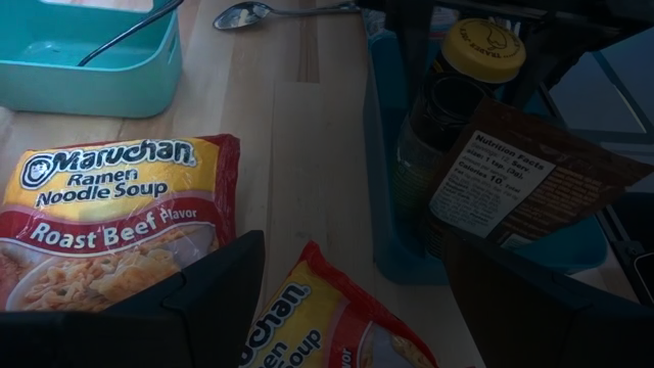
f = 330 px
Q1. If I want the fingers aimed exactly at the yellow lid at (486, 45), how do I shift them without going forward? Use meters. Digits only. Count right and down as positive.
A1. [0.083, -0.068]

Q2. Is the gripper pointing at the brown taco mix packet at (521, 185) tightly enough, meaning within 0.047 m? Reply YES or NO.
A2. NO

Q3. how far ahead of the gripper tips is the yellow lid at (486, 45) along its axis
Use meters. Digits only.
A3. 0.116

